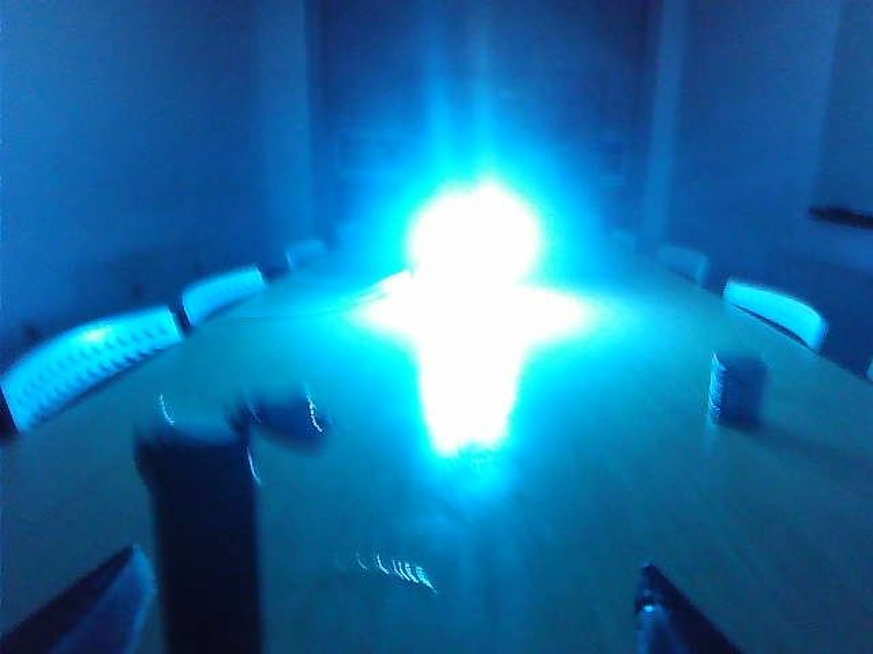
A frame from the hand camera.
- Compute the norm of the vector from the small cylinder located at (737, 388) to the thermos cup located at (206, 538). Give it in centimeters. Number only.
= 75.1
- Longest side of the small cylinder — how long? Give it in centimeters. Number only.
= 10.3
